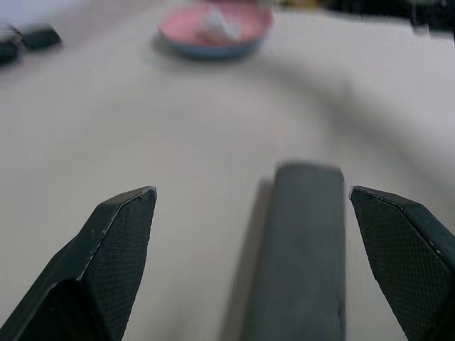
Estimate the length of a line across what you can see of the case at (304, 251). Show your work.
Real size: about 5.8 cm
Opposite edges: (258, 251), (345, 251)
Size in pixels = 345 - 258 = 87 px
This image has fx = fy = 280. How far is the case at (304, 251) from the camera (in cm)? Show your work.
Distance = focal length * real size / size in pixels = 280 * 5.8 / 87 = 18.7 cm
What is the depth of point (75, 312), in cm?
5.7
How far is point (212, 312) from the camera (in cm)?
18.3
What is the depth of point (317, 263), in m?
0.176
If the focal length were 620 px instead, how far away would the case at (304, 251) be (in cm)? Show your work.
Distance = focal length * real size / size in pixels = 620 * 5.8 / 87 = 41.3 cm
